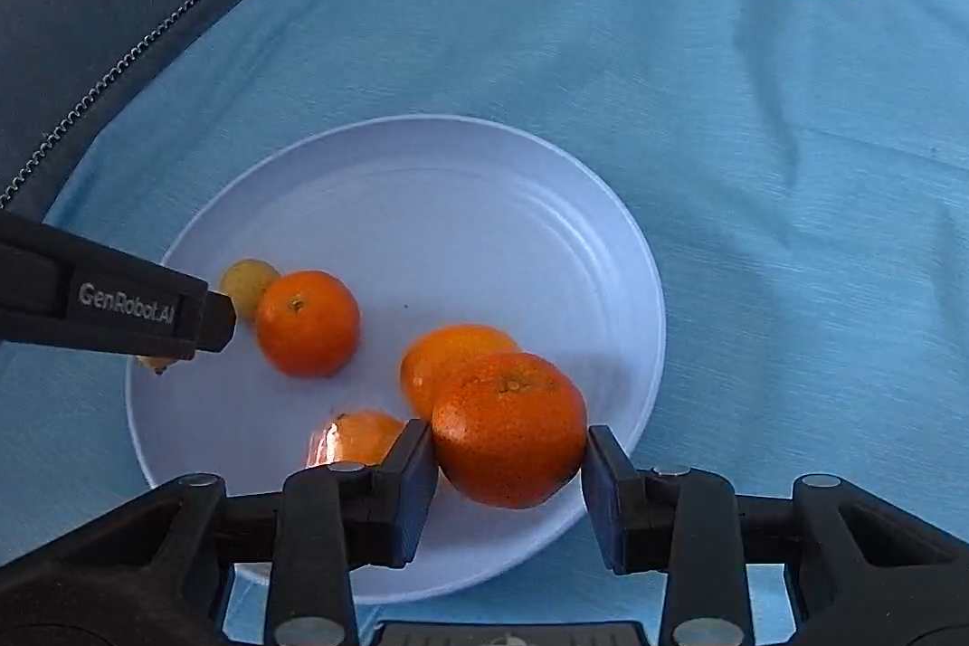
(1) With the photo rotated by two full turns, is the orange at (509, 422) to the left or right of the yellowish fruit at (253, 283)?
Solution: Right.
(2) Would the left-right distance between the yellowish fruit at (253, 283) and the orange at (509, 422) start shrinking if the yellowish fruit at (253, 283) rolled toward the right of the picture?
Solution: Yes.
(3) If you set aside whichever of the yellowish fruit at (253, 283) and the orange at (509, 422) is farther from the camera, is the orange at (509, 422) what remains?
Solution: Yes.
